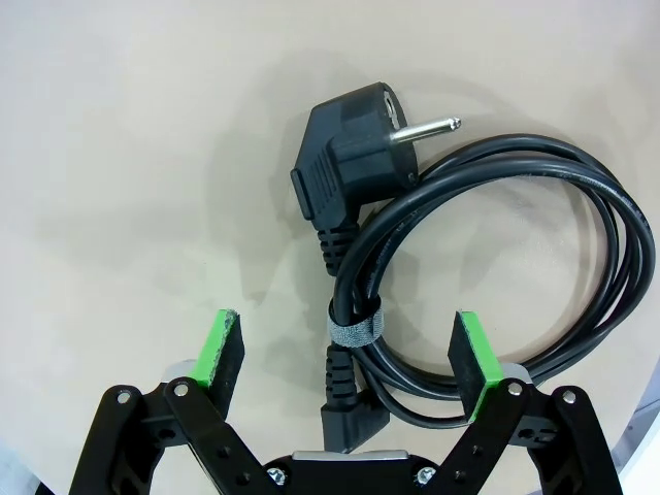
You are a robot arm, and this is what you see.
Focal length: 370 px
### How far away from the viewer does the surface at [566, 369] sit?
about 7.3 inches

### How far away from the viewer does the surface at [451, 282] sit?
about 6.1 inches

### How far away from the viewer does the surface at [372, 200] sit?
about 4.7 inches

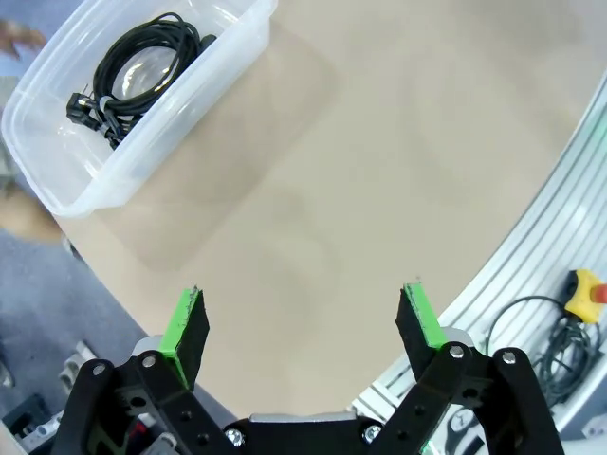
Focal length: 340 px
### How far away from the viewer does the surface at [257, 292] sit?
about 15.5 inches

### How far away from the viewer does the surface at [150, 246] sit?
about 15.7 inches

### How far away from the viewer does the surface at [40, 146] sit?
about 13.3 inches

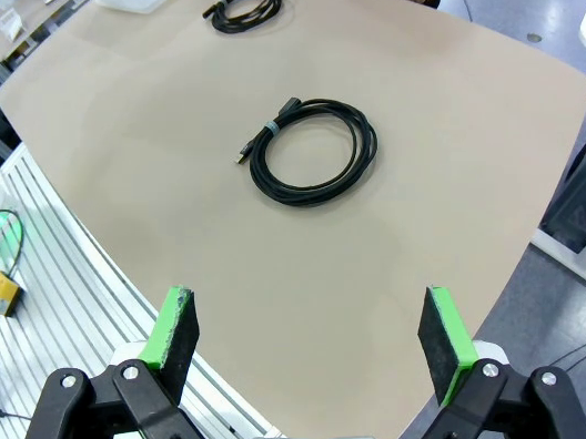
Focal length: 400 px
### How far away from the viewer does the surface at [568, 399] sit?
about 3.0 inches

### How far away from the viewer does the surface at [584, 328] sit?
about 40.3 inches

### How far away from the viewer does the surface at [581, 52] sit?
about 58.4 inches

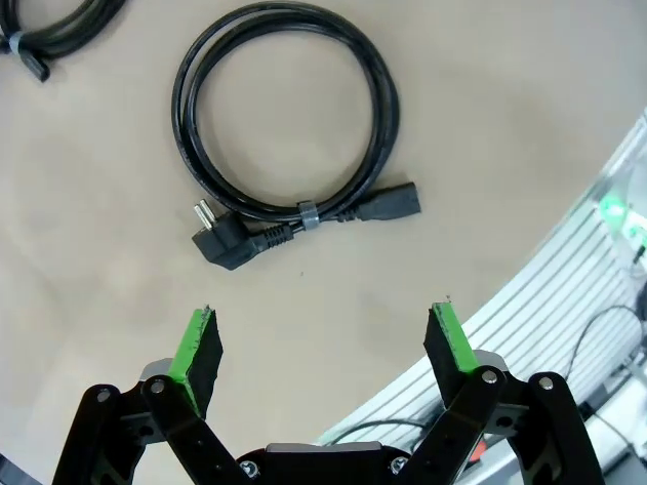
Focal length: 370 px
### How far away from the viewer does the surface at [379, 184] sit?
about 10.7 inches

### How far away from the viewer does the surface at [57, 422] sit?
about 13.0 inches

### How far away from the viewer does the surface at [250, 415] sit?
about 13.3 inches

